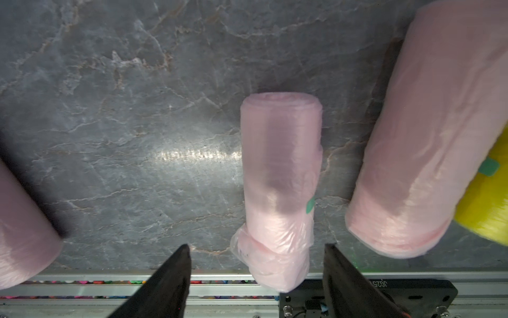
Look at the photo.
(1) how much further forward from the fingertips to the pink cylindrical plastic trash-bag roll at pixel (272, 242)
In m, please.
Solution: Looks like 0.019 meters.
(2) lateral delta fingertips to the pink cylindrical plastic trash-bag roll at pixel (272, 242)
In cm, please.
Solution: For the pink cylindrical plastic trash-bag roll at pixel (272, 242): 1.1 centimeters right.
